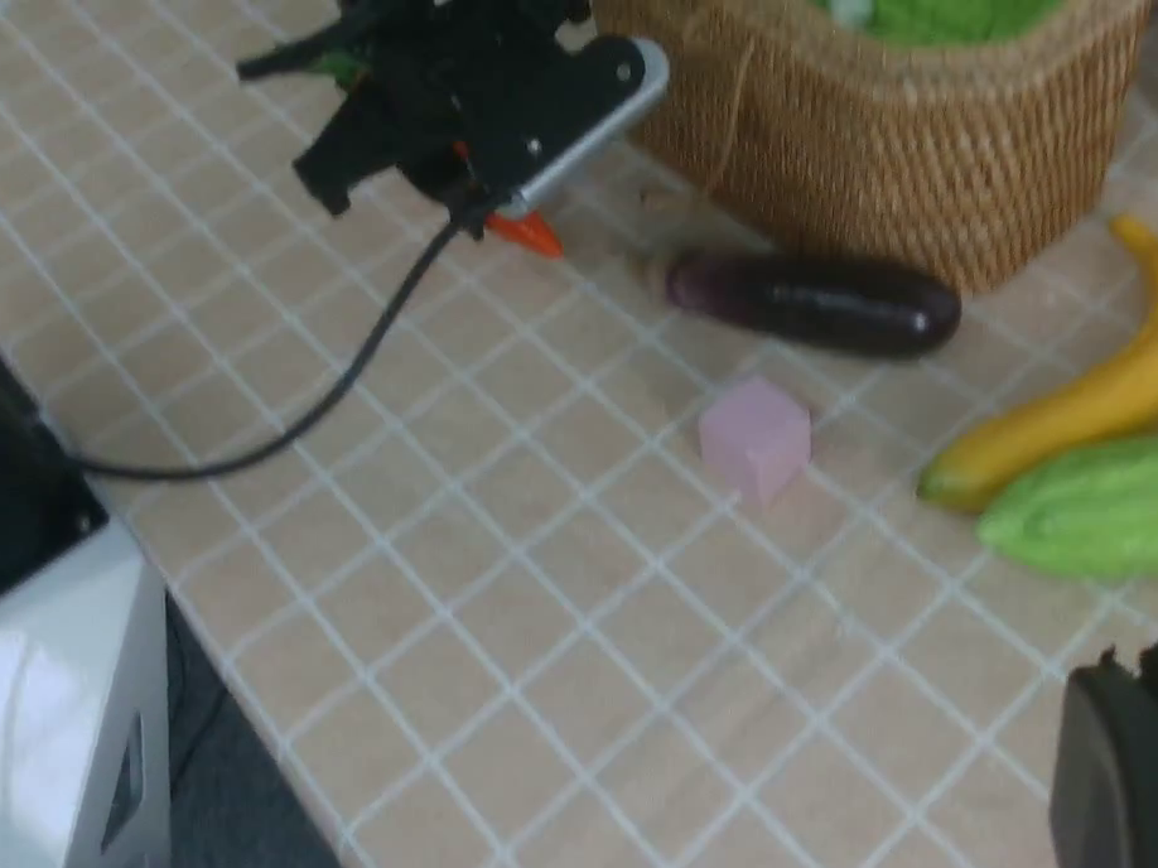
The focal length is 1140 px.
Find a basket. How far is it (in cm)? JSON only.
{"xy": [913, 155], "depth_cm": 47.1}
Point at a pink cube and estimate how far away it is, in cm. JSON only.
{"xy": [757, 420], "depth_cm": 47.8}
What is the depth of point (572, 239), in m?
0.608
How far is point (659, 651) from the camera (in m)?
0.470
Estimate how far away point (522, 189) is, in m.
0.434
